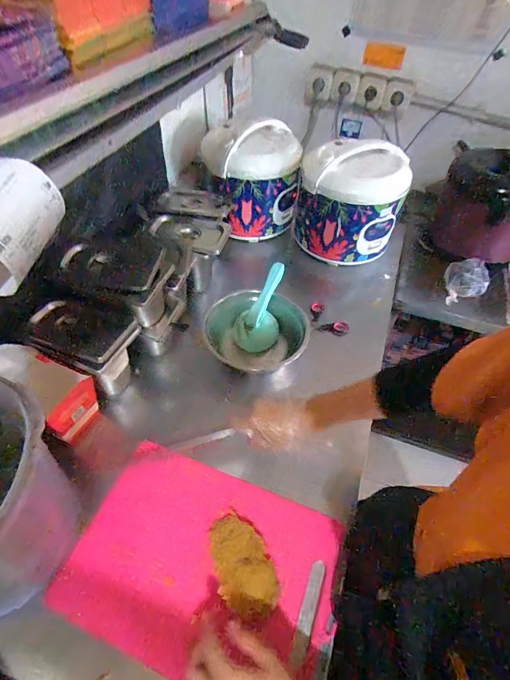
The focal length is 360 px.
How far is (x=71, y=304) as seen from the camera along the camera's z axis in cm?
61.9

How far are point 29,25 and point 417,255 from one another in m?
1.008

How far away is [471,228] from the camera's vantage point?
1.073 metres

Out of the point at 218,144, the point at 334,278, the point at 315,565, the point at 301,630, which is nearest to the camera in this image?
the point at 301,630

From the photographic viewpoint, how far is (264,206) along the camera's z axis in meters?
0.929

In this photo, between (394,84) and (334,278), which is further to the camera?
(394,84)

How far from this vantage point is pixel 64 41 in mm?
333

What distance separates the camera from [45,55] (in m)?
0.315

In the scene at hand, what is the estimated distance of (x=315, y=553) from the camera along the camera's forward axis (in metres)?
0.515

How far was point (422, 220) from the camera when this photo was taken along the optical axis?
3.388 ft

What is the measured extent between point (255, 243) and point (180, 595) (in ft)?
2.654

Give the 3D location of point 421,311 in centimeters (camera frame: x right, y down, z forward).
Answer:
(47.1, -8.0, 102.8)

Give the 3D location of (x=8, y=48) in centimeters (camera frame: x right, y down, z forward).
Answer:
(-19.5, -23.1, 28.6)

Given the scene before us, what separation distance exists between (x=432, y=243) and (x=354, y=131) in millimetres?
636

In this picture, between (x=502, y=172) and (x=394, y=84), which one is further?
(x=394, y=84)

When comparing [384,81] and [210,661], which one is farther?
[384,81]

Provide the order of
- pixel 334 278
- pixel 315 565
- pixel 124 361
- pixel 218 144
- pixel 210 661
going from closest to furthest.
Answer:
pixel 210 661
pixel 315 565
pixel 124 361
pixel 218 144
pixel 334 278

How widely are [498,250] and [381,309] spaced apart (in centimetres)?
46.1

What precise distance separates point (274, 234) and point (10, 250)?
0.825 meters

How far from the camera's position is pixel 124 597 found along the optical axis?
478 millimetres

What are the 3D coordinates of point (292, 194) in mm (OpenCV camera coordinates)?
(97, -380, 943)

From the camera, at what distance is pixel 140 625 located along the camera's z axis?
46.1 centimetres

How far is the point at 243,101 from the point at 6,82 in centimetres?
105.1
